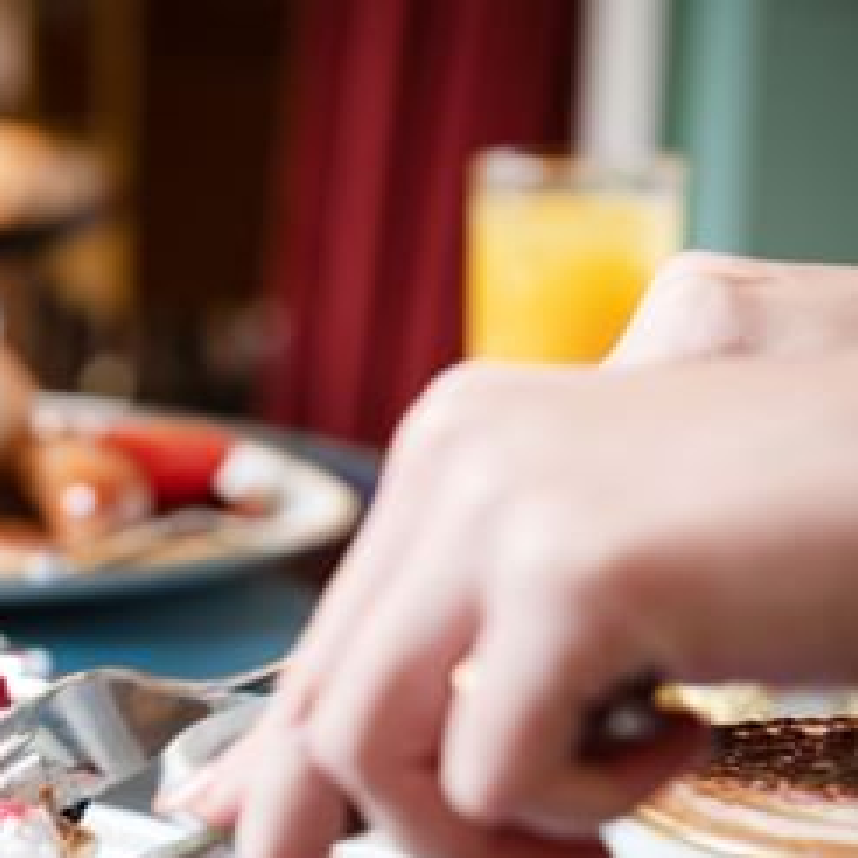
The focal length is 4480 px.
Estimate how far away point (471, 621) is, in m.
0.704
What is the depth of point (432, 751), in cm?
72.3
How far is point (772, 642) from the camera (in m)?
0.688
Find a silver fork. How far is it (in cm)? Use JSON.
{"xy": [71, 744], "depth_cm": 91.0}
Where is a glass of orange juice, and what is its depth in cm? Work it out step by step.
Pixel: (565, 250)
Edges: (467, 351), (660, 155)
Size in the image = √((660 − 467)² + (351 − 155)²) = 275 px
True size ≈ 11.0 cm
Depth = focal length × true size ÷ size in the image = 4480 × 11.0 ÷ 275 = 179.2 cm
